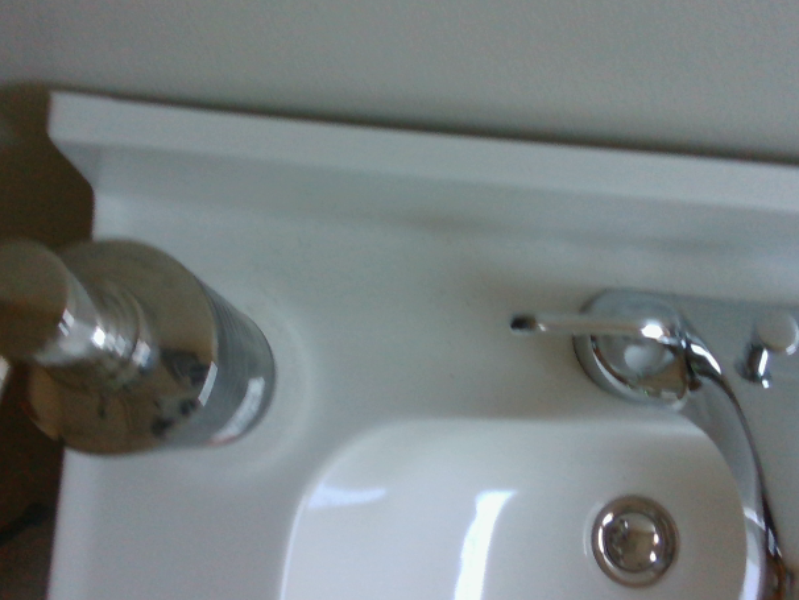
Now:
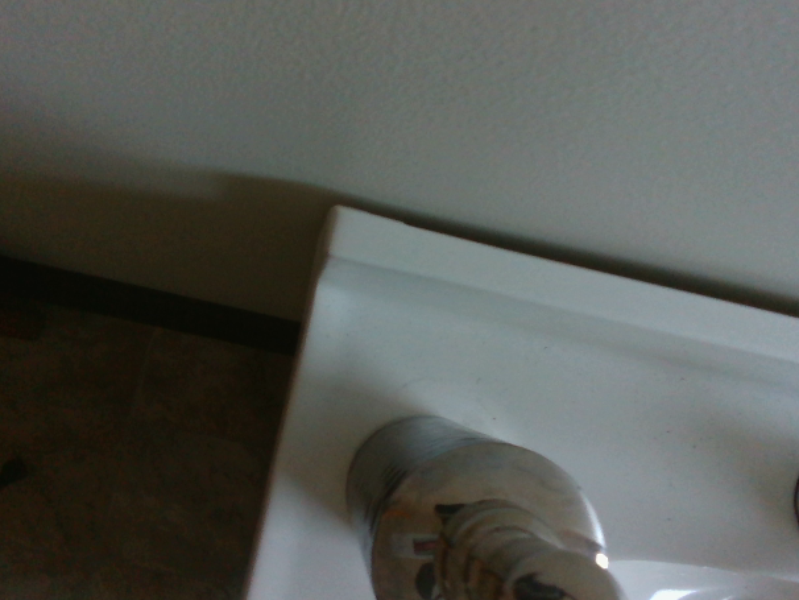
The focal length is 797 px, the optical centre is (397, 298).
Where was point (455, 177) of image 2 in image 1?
[117, 45]
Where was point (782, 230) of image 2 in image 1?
[387, 38]
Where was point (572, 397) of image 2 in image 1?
[347, 272]
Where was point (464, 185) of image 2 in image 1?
[134, 54]
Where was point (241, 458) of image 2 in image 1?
hidden
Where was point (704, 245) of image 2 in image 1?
[364, 81]
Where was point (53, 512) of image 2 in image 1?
hidden
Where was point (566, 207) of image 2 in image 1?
[226, 61]
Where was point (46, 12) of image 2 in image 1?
out of view
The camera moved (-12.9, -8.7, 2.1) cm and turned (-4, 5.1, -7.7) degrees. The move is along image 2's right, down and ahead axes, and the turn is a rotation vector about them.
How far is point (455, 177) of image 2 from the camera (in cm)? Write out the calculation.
Same point in image 1: (117, 45)
Lens distortion: small
Without the rotation = (117, 45) rotated by (4, -5.1, 7.7) degrees = (69, -71)
Shift in x = 69 − 455 = -386 px
Pixels from centre = 69 − 397 = -328 px
Depth = (focal length × move right − pixels from centre × move ahead) ÷ shift = (797 × (-12.9) − (-328) × 2.1) ÷ (-386) = (-10281.3 − (-688.8)) ÷ (-386) = -9592.5 ÷ (-386) = 24.9 cm
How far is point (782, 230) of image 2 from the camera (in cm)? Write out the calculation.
Same point in image 1: (387, 38)
Lens distortion: small
Without the rotation = (387, 38) rotated by (4, -5.1, 7.7) degrees = (355, -30)
Shift in x = 355 − 782 = -427 px
Pixels from centre = 355 − 397 = -42 px
Depth = (focal length × move right − pixels from centre × move ahead) ÷ shift = (797 × (-12.9) − (-42) × 2.1) ÷ (-427) = (-10281.3 − (-88.2)) ÷ (-427) = -10193.1 ÷ (-427) = 23.9 cm
